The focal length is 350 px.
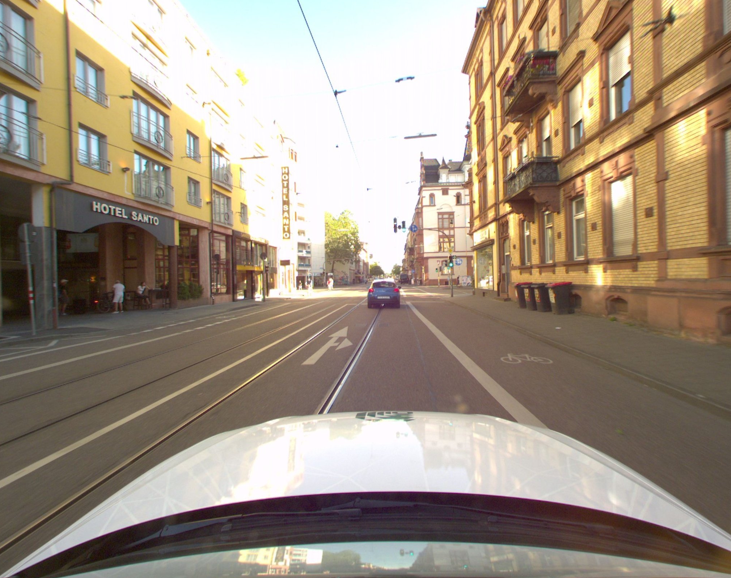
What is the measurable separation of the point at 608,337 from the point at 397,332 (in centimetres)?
497

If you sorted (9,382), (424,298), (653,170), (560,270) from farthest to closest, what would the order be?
(424,298) > (560,270) > (653,170) > (9,382)

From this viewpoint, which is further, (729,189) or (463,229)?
(463,229)

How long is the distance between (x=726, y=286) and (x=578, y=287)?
5270mm

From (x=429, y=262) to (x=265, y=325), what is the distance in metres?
49.2

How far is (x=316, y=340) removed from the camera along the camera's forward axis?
895cm

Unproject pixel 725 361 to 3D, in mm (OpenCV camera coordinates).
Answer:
(5441, 1074, 5110)

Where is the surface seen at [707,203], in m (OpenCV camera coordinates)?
(6.51, -1.60, 6.35)

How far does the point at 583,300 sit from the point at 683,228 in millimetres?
4340

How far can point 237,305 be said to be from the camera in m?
22.2

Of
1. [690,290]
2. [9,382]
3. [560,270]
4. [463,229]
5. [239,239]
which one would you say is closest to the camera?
[9,382]

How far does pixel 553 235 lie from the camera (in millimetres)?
13005

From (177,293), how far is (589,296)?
65.1ft

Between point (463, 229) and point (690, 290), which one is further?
point (463, 229)

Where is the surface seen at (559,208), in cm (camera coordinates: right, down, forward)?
(708, -292, 1242)

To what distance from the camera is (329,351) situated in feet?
24.6

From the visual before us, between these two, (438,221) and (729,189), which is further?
(438,221)

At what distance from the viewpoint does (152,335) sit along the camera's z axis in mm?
11323

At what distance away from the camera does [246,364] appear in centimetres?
667

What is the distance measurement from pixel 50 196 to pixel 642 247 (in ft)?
60.6

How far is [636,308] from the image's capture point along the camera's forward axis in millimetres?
8543

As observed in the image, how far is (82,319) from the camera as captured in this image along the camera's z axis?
16110 millimetres

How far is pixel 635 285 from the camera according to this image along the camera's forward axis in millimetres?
8647
